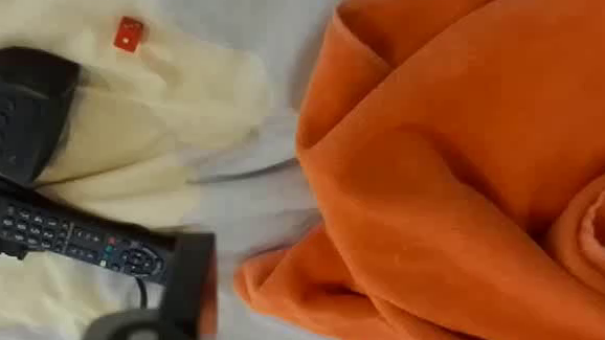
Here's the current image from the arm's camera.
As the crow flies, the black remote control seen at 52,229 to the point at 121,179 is 71 mm.
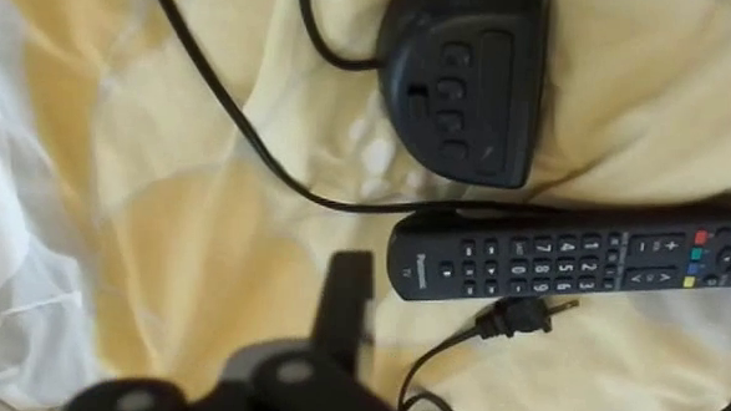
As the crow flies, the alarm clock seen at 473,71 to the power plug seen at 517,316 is 149 mm.
